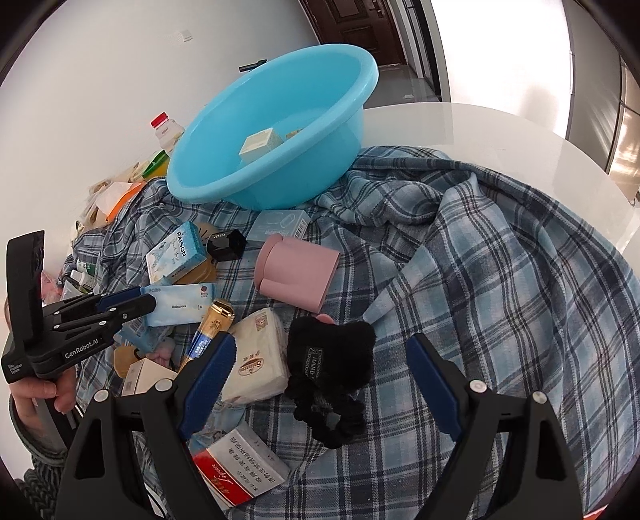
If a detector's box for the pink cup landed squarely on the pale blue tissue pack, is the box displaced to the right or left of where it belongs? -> left
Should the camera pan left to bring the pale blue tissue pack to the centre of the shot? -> yes
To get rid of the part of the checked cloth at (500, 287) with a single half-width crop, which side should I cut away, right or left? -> right
